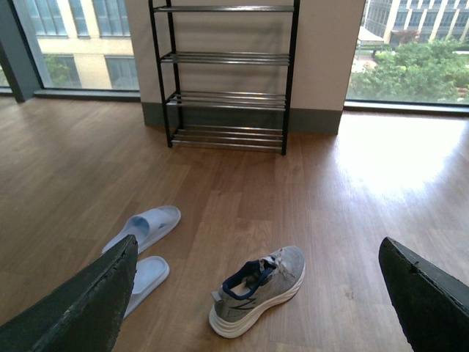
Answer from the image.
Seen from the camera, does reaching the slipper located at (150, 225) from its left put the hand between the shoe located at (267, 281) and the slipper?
no
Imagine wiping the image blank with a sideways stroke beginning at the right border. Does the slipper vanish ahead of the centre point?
no
